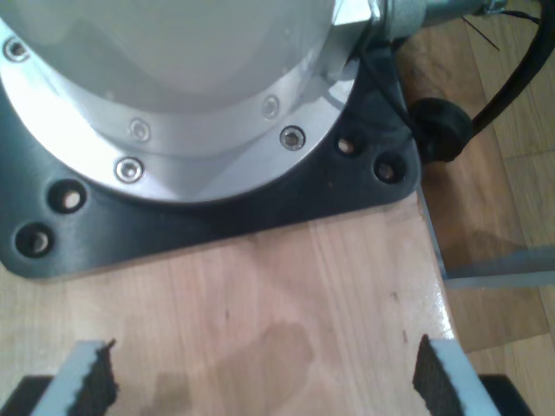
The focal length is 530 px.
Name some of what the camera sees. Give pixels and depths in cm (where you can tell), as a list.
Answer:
- black base plate [218,221]: 16.8 cm
- black cord [518,84]

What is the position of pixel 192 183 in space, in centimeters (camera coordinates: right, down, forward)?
(-2.6, -0.9, 16.1)

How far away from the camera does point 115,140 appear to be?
0.418 ft

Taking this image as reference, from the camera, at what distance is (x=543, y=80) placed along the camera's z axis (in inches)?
45.10

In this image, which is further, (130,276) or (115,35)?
(130,276)

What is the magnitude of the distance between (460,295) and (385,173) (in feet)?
3.102

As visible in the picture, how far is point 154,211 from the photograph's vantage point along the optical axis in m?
0.168

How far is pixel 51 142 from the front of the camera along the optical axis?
165 millimetres

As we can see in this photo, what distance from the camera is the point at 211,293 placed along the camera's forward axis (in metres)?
0.183

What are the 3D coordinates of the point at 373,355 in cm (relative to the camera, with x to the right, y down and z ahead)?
(3.3, 5.0, 18.6)

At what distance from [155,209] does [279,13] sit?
101mm

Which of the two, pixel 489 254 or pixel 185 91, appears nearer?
pixel 185 91

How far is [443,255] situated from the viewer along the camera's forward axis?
1077 mm

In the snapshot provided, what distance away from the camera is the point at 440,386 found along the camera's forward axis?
0.364 ft

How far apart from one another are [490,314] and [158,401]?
1009mm

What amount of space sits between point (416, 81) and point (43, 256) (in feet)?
3.533

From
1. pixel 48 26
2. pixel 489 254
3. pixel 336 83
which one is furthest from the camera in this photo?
pixel 489 254

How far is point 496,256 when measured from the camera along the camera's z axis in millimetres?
1091
